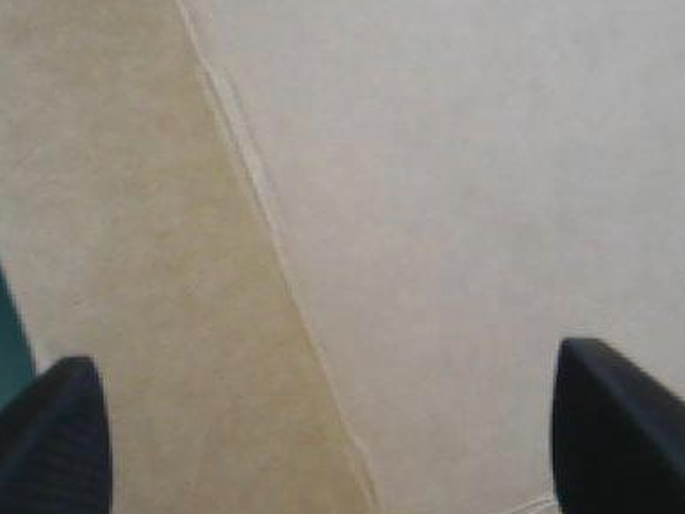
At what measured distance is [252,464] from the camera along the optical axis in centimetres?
27.7

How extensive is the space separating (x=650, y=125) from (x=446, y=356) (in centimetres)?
10.9

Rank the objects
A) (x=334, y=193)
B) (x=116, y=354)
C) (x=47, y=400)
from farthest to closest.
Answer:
(x=334, y=193) → (x=116, y=354) → (x=47, y=400)

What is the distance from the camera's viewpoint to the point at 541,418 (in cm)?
30.8

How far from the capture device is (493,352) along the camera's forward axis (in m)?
0.310

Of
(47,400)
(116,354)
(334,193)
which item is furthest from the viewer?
(334,193)

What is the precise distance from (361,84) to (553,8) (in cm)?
7.6

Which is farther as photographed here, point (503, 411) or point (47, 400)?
point (503, 411)

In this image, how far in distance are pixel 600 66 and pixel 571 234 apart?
0.203 ft

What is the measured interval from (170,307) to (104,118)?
0.065m

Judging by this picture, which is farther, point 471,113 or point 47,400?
point 471,113

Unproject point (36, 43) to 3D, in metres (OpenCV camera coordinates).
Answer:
(-0.096, -0.067, 0.270)

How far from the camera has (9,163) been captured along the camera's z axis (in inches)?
9.79

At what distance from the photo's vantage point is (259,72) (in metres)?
0.319

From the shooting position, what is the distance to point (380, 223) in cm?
31.4

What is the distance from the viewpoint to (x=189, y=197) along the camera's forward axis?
296mm

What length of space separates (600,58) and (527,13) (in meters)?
0.031

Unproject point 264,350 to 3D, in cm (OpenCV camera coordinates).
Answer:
(-2.6, 3.1, 29.7)

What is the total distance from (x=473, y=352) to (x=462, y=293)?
0.020 m

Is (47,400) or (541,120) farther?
(541,120)

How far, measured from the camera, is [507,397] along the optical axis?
30.9 centimetres

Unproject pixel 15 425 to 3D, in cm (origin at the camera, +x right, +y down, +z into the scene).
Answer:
(-3.5, 1.8, 9.7)

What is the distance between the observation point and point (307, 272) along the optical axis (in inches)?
12.34
